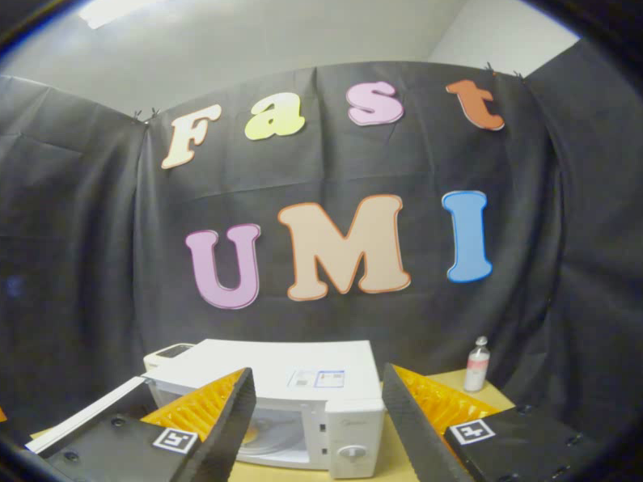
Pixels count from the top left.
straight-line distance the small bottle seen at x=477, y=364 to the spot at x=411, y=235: 47.6cm
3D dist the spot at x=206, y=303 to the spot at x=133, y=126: 100.5cm
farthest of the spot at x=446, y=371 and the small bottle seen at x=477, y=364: the spot at x=446, y=371
